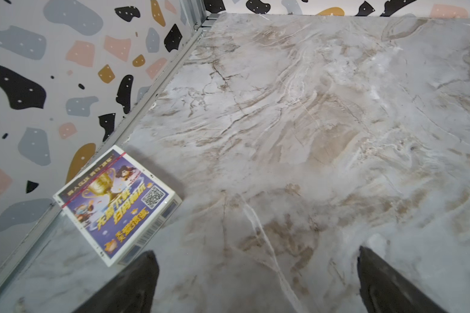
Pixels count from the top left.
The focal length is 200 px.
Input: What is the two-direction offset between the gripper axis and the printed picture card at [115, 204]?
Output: In gripper coordinates, pointing the fingers straight at the printed picture card at [115, 204] calls for a shift of 114 mm to the left and 25 mm down.
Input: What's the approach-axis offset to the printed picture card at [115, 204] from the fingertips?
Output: The printed picture card at [115, 204] is 62 mm ahead.
